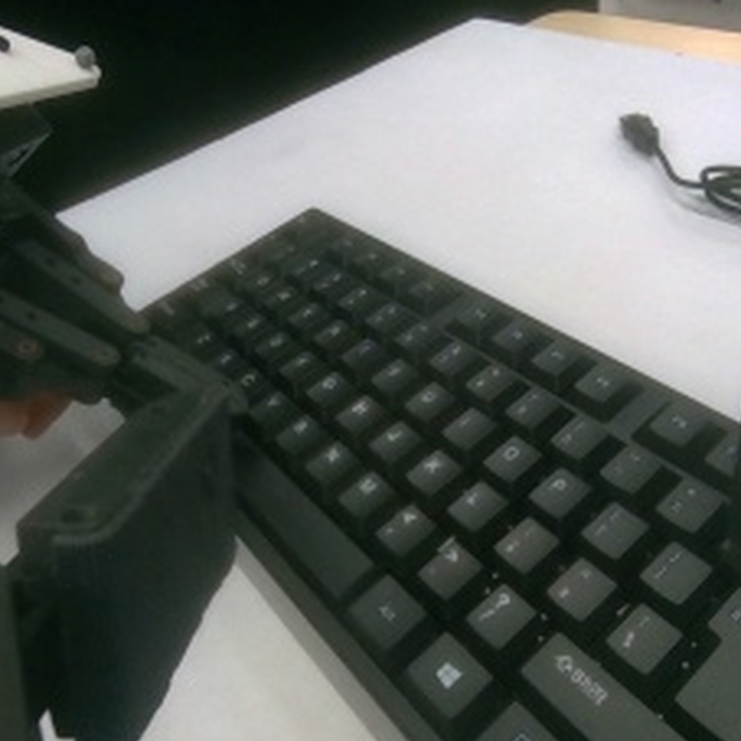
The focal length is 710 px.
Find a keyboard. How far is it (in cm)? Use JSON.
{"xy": [481, 478], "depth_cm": 21.2}
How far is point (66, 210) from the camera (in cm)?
46.7
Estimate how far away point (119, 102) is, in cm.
48.8
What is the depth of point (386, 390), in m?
0.24
